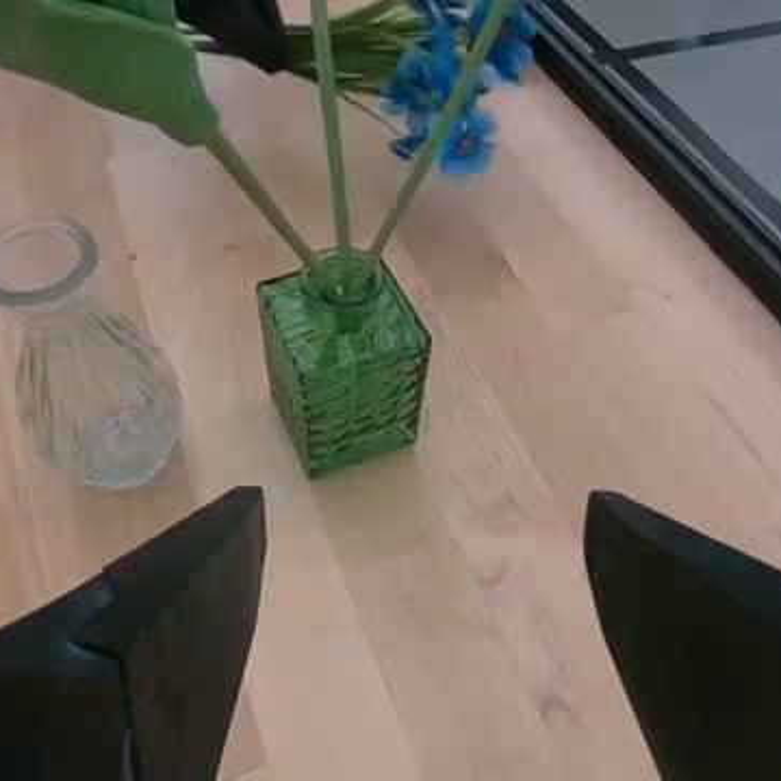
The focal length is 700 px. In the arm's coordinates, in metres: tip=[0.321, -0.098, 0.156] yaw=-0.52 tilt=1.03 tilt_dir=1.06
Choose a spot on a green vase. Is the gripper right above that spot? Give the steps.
Green vase: at (346, 369)
Where the gripper would land: (405, 746)
Gap right in the image ≈ -0.019 m
Gap up in the image ≈ 0.107 m
Image right, in the arm's axes = (cos(yaw), sin(yaw)) = (cos(-0.52), sin(-0.52)) = (0.868, -0.497)
Image up, in the arm's axes = (-sin(yaw), cos(yaw)) = (0.497, 0.868)
Move = gap right * image right + gap up * image up = -0.019 * (0.868, -0.497) + 0.107 * (0.497, 0.868) = (0.037, 0.102) m
New position = tip + move = (0.321, -0.098) + (0.037, 0.102) = (0.358, 0.004) m
Length of the move = sqrt(0.037^2 + 0.102^2) = 0.109 m
Lined up (within 0.02 m)? 0.109 >= 0.02, so no
